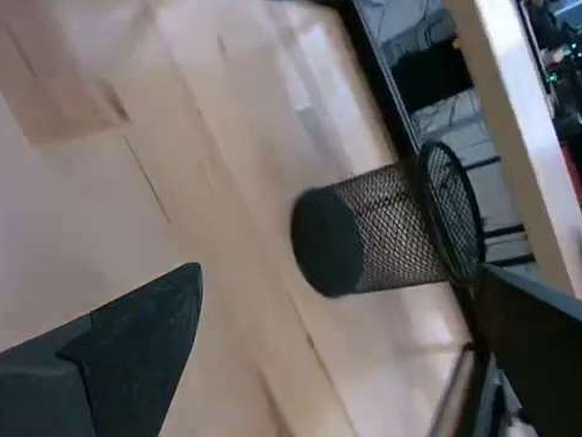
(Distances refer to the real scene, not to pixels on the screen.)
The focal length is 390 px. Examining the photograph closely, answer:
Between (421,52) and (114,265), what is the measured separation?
101.25 inches

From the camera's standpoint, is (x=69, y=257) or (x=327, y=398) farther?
(x=327, y=398)

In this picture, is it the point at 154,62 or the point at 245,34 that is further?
the point at 245,34

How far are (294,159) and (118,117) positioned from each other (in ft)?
0.42

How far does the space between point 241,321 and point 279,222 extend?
0.07m

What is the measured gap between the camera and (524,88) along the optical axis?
0.22m

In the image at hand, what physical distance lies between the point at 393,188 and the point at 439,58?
7.938ft

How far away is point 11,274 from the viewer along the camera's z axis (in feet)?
0.48

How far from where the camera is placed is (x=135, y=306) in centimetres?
8.0

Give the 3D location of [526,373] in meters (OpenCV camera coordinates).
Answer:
(0.051, 0.034, 0.083)

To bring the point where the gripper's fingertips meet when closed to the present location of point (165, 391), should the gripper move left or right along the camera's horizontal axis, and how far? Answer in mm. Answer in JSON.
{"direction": "left", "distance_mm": 43}

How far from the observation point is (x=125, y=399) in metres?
0.07

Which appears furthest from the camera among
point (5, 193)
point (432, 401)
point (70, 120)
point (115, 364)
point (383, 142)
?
point (383, 142)

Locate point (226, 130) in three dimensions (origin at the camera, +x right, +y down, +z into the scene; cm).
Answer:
(-4.0, -5.4, 24.6)

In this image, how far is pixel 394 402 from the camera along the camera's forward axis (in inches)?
12.27

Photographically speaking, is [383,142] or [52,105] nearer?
[52,105]

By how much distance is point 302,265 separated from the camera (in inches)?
10.40

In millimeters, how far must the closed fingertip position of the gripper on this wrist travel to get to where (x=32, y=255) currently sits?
123

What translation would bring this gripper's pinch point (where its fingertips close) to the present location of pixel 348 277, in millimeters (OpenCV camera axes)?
(22, 20, 151)

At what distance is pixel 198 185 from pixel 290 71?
0.476ft

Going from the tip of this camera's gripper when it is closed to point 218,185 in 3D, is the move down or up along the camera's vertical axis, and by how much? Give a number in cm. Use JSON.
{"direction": "up", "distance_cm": 3.7}

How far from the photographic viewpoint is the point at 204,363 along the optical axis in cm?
19.6

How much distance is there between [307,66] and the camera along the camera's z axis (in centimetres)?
33.4

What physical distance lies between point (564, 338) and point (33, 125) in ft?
0.63

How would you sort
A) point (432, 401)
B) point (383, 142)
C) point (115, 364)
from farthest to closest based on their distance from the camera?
point (383, 142) → point (432, 401) → point (115, 364)

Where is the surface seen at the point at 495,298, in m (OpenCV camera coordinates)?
(0.050, 0.019, 0.094)

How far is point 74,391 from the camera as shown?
0.06 m
